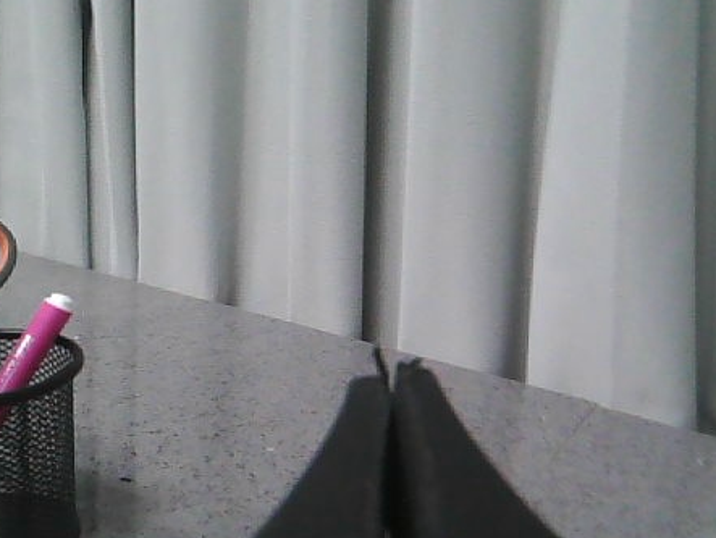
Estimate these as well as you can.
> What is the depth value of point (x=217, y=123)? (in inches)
~30.1 in
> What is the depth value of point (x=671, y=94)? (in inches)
~20.9 in
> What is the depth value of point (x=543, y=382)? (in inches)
~24.9 in
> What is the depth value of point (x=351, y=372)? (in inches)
~24.9 in
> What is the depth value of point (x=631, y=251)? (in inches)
~22.0 in
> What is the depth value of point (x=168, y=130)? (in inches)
~30.5 in
